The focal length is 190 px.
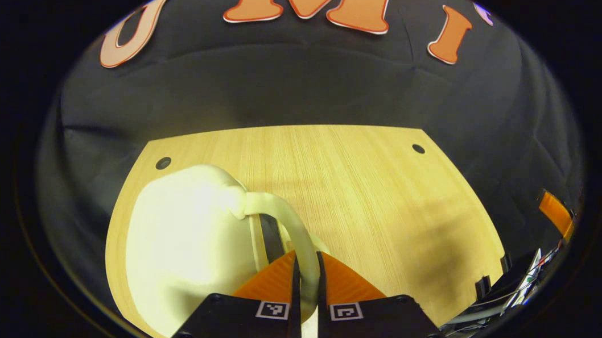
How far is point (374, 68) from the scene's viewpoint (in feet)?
1.299

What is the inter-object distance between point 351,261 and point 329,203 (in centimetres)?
15.7

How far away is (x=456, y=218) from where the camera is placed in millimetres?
364

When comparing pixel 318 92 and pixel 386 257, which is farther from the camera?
pixel 318 92

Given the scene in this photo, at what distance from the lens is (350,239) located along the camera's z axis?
0.339m

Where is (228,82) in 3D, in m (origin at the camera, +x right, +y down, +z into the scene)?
(-0.185, -0.251, 0.387)

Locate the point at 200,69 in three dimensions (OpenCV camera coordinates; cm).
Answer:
(-24.9, -27.8, 33.1)

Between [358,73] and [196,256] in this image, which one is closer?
[196,256]

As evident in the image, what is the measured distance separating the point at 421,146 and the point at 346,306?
725mm

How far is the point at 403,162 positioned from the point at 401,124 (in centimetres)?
20.7

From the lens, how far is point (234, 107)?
46.5 cm

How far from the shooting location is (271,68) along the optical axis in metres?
0.376

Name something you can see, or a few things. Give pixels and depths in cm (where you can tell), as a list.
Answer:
- wooden table (379, 196): 42.3 cm
- cream hard-shell suitcase (185, 241)

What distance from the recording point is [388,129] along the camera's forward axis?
0.658 m

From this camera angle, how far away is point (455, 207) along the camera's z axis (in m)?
0.394

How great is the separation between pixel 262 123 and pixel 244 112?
74 millimetres

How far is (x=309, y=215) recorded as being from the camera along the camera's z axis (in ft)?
1.250

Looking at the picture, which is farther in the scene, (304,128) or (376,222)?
(304,128)
